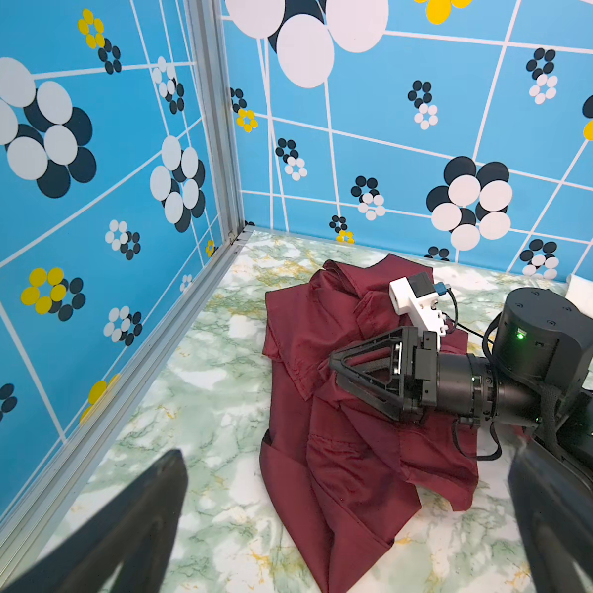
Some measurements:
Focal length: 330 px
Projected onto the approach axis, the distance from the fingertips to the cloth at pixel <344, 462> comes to seventeen centimetres.
